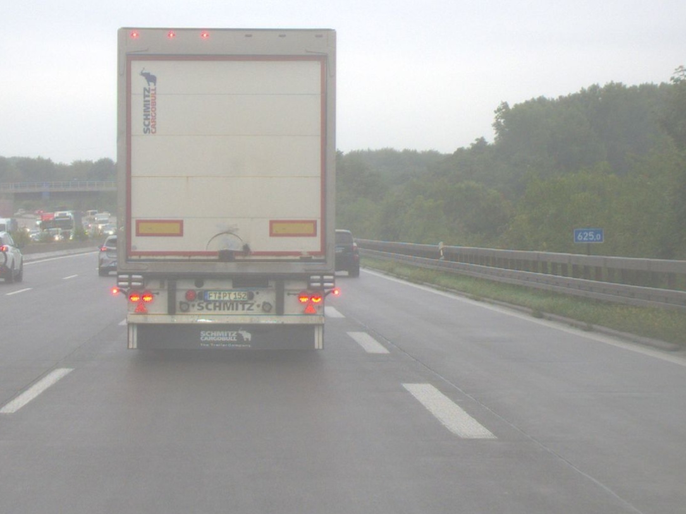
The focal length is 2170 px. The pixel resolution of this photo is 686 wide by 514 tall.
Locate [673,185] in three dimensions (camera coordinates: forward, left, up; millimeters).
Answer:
(54519, -8233, 1762)

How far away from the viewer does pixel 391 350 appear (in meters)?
28.2

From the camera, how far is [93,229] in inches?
966

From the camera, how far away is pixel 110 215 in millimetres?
24565

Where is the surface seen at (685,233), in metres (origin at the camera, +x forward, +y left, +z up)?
(52.18, -8.17, 0.54)

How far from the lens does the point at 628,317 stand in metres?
35.3

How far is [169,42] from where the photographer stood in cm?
2458

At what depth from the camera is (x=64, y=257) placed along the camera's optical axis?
24537 mm

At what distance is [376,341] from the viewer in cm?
3063

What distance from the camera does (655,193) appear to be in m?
62.2

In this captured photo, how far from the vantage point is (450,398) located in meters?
20.1

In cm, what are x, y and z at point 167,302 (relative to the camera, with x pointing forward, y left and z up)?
(2467, 200, -51)
